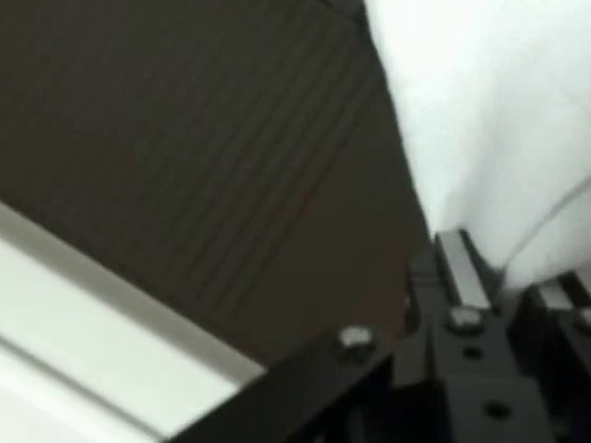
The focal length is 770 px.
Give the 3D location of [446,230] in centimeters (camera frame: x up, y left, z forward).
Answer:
(-0.2, -3.2, 16.1)

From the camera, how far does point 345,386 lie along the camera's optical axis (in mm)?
108

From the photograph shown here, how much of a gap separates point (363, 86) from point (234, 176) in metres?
0.096

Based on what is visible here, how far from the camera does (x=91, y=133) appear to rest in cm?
43.4

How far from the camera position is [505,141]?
0.145 metres

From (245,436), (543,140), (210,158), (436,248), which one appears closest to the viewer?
(245,436)

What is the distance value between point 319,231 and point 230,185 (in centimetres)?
5.9

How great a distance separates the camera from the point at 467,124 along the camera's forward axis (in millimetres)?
149

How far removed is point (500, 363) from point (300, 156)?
0.346 meters

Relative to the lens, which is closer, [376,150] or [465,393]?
[465,393]

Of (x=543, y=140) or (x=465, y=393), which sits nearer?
(x=465, y=393)

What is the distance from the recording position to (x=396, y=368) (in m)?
0.123

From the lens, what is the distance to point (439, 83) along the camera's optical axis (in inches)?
5.93

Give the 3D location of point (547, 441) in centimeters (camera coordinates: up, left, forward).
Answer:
(-2.6, -3.0, 9.2)

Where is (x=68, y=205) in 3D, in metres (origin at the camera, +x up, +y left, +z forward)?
(0.009, 0.123, 0.428)

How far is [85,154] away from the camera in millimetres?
432

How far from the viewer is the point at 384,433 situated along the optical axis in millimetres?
121

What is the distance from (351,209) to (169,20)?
153 millimetres

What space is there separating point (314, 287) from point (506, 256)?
310 millimetres

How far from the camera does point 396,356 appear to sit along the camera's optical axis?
12.5cm

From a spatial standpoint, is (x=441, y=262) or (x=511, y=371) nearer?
(x=511, y=371)

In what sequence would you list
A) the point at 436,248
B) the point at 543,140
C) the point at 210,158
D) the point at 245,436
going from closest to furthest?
the point at 245,436 → the point at 543,140 → the point at 436,248 → the point at 210,158

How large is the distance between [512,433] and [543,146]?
0.064m
